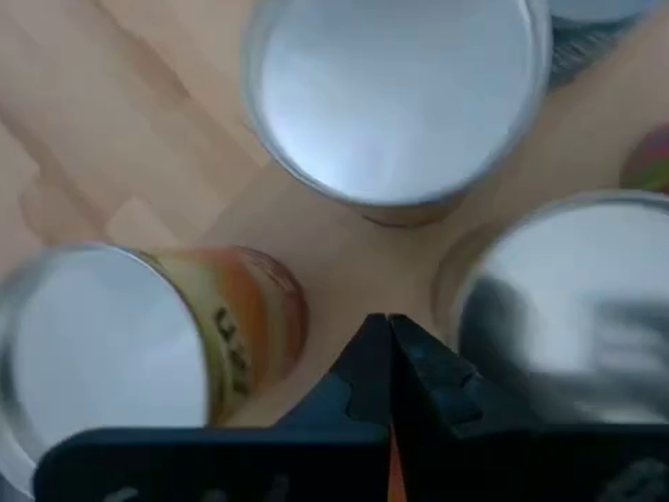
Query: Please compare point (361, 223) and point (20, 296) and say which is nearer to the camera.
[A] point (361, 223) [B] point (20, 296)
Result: B
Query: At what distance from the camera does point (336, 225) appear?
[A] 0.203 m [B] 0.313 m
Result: A
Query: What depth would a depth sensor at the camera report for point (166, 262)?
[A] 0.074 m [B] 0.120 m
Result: B
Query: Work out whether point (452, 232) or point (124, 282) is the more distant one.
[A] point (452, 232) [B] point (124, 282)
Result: A
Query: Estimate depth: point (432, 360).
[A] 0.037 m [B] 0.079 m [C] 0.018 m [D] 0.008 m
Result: B
